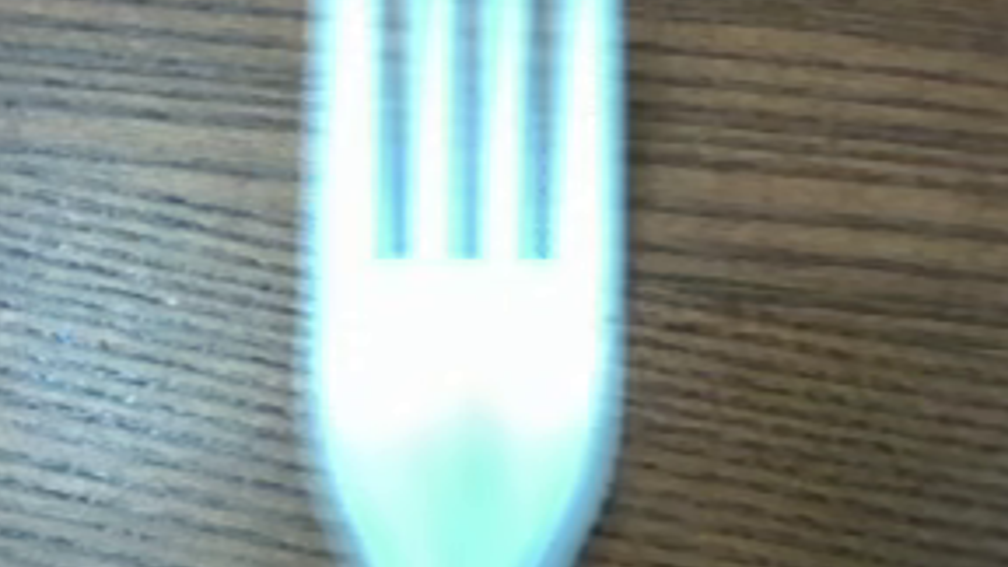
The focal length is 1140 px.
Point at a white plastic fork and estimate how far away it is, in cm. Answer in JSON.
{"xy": [463, 176], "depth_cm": 10.7}
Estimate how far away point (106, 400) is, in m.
0.11
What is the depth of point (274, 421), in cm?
10.6
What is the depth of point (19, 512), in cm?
10.6
